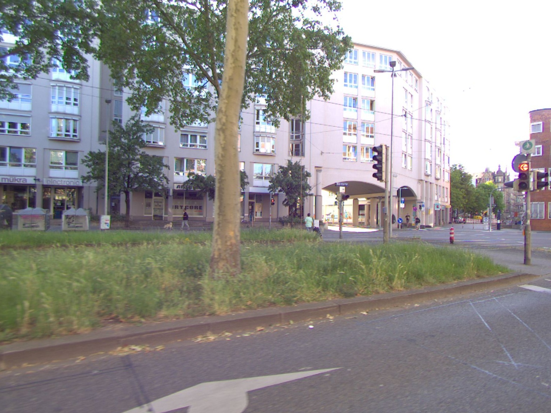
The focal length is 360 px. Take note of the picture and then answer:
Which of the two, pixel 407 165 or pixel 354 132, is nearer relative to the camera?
pixel 354 132

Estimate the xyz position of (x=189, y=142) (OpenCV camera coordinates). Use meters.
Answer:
(-8.43, -6.03, 35.60)

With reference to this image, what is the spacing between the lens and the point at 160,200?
36740 mm

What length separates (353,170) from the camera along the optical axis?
4184cm

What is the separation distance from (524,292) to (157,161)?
27754mm

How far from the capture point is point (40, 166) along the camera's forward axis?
31.1 meters

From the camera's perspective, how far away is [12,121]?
3449 cm

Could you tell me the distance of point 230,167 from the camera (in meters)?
6.16

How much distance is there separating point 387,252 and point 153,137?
2985 centimetres

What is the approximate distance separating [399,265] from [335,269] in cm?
135

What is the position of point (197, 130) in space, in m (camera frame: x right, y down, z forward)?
(-7.68, -7.19, 35.54)

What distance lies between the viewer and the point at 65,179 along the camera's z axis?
31.7m

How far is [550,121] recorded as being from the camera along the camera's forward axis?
54.9 m

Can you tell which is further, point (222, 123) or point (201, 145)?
point (201, 145)

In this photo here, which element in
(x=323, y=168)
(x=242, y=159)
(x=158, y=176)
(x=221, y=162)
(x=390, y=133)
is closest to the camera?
(x=221, y=162)

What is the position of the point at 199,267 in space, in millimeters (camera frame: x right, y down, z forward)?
(-1404, 1068, 6674)

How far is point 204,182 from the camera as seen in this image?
3043 centimetres

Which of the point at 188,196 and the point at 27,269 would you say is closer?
the point at 27,269

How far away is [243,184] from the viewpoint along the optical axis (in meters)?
37.0

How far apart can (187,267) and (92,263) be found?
5.26 ft

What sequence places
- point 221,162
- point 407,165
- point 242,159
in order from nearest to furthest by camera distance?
point 221,162
point 242,159
point 407,165

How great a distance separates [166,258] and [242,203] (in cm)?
3099

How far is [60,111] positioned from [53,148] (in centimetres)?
315
